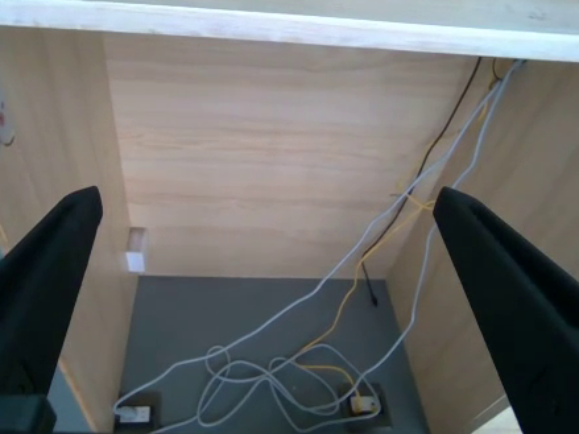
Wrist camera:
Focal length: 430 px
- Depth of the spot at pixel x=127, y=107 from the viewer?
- 0.845 m, roughly.
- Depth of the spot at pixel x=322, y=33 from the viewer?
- 0.291 m, roughly.
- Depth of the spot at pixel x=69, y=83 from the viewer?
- 0.587 m, roughly.
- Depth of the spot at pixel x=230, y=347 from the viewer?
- 1.132 m, roughly.
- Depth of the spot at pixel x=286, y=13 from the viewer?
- 0.281 m, roughly.
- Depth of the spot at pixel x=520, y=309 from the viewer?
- 0.102 m, roughly.
